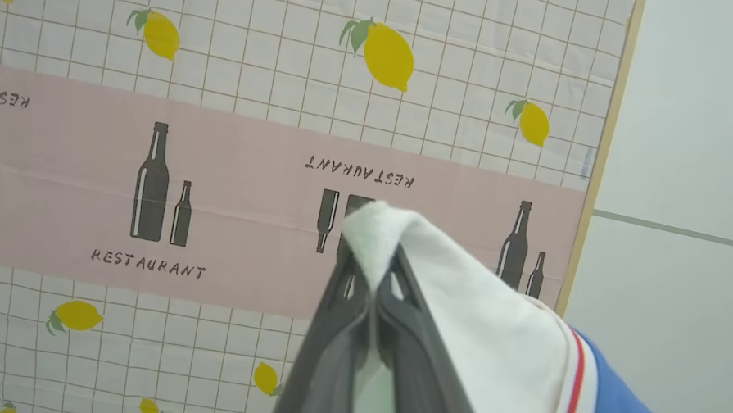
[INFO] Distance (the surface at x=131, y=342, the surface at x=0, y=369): 22 cm
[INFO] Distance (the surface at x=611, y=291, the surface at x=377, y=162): 60 cm
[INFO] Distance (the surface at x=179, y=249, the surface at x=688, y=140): 99 cm
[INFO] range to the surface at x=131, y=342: 60 cm
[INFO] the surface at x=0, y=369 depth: 59 cm
